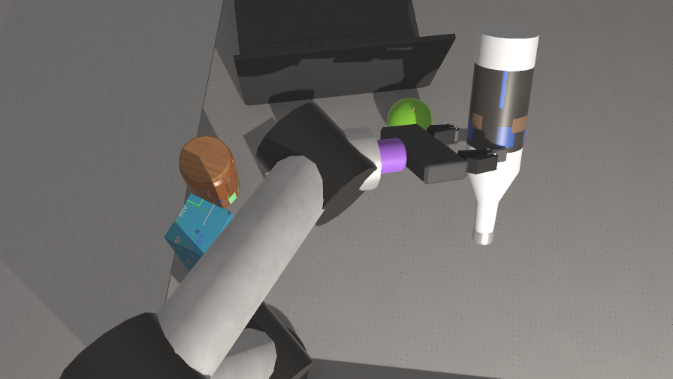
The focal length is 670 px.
**Question:** How far would I have to move to get from the point at (379, 320) to the bottle at (499, 114) in a straight line?
**Answer:** About 16.5 in

**Question:** Tell which is farther away: the bottle at (499, 114) or the laptop at (335, 61).
**Answer:** The laptop

**Question:** Tell me how far into the scene the point at (121, 177) sits, measured from the camera.
**Answer:** About 83.6 in

**Question:** I'd like the distance from the camera to the jar at (209, 170).
**Answer:** About 40.9 in

**Question:** depth check: the point at (15, 110) vs the point at (570, 295), which is farther
**Answer:** The point at (15, 110)

